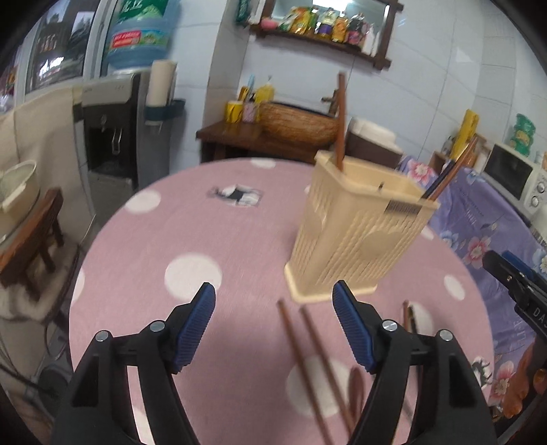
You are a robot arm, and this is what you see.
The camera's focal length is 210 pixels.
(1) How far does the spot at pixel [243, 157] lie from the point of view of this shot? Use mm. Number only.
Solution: 852
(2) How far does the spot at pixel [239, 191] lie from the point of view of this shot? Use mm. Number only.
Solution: 407
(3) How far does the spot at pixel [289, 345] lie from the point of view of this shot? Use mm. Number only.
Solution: 192
